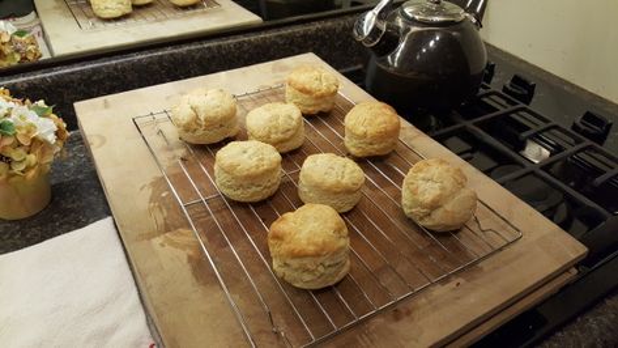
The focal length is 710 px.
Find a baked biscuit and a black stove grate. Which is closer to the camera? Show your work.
Baked biscuit: pixel (310, 246), depth ≈ 59.7 cm
Black stove grate: pixel (532, 158), depth ≈ 80.0 cm
Compare the depths: 59.7 < 80.0
Closer to the camera: baked biscuit
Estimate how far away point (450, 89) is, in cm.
78.4
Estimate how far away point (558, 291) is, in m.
0.642
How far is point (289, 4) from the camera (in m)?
0.988
